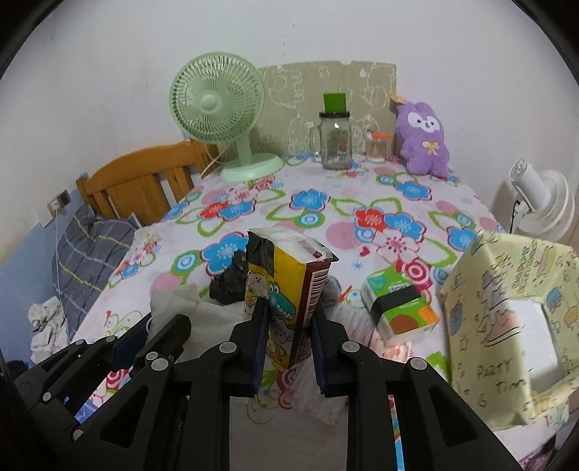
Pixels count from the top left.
For the floral tablecloth near [362, 203] and the yellow cartoon tissue pack near [282, 283], which is farther from the camera?
floral tablecloth

quick q: the point at [336, 422] farther from cam than the point at [279, 235]?
Yes

Who's farther from the camera here, the point at [353, 100] or the point at [402, 389]?
point at [353, 100]

Estimate the distance between the camera and the point at [140, 342]. Answer in cm. Number only.
10.7

Looking at this photo, what's the depth of the point at [124, 98] in cm? Number only.
52.6

Depth reading at the point at [287, 305] in cm? Number only.
10.0

Find the distance between the point at [279, 235] and the point at [287, 305]. Answer in cm. Number only.
3.4

